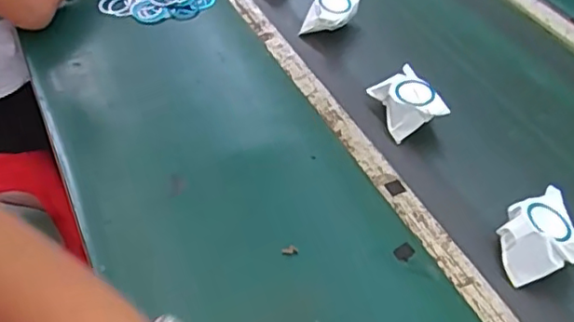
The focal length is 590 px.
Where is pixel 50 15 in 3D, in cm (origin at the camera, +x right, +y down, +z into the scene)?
(-42.1, -26.0, 105.7)

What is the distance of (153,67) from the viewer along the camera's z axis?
93.0 cm

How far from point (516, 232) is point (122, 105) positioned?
557mm

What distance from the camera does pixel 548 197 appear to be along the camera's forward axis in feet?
2.299

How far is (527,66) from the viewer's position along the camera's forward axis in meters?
0.934

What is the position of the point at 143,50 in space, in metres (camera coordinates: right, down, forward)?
(-0.230, -0.177, 0.948)

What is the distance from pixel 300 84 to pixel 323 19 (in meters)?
0.145

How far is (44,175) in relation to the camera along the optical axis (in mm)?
1169

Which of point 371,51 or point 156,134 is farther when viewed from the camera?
point 371,51

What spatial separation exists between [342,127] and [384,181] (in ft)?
0.367

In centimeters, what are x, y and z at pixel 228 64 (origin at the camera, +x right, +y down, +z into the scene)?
(-9.3, -15.4, 94.4)

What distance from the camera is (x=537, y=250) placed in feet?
2.150

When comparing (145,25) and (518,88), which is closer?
(518,88)

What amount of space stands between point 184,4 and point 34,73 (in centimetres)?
28.2

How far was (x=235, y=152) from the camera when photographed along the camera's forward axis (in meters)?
0.821

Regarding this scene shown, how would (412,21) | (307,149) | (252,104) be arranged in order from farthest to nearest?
(412,21) → (252,104) → (307,149)

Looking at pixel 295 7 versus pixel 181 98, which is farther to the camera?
pixel 295 7

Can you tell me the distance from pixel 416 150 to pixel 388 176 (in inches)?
3.20

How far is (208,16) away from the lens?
3.343 feet

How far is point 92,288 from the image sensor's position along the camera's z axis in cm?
31.1

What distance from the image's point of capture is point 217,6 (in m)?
1.033

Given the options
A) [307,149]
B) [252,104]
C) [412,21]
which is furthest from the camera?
[412,21]

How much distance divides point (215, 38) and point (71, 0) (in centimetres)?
27.7
